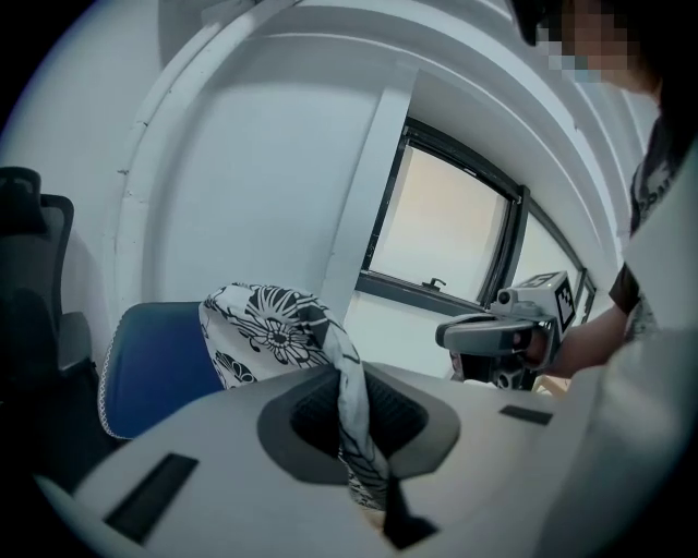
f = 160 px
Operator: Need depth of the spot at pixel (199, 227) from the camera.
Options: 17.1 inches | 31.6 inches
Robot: 17.1 inches
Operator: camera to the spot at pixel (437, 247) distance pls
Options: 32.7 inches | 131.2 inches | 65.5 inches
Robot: 32.7 inches
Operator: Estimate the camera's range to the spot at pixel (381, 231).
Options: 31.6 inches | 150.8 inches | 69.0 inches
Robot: 31.6 inches
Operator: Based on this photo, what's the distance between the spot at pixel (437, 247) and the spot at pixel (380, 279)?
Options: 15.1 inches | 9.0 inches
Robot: 15.1 inches
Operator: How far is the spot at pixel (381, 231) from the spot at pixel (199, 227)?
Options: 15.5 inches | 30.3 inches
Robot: 30.3 inches
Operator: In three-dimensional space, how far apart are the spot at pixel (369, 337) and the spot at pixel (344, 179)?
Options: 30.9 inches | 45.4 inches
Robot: 30.9 inches
